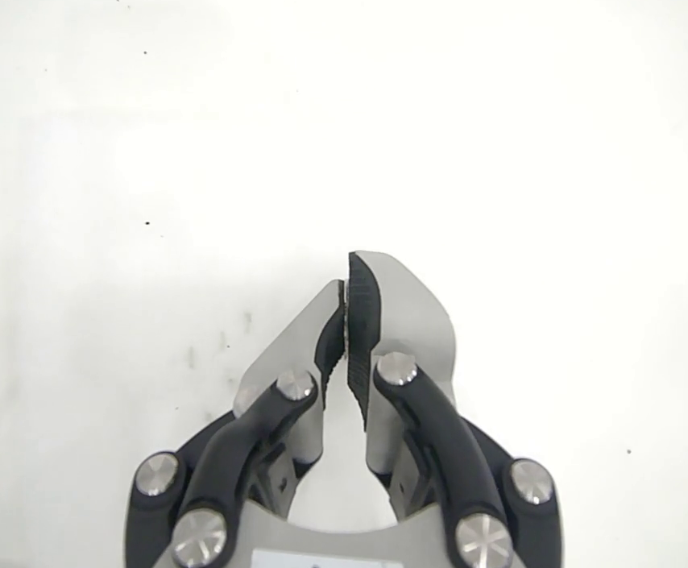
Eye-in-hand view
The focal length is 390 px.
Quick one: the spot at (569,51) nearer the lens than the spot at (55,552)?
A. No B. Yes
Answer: A
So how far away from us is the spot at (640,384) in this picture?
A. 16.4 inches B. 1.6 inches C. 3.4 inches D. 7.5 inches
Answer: D
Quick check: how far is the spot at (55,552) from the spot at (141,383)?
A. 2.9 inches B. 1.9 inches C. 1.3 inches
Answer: A
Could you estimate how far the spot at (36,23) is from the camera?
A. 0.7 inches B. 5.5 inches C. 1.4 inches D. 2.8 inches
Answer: B
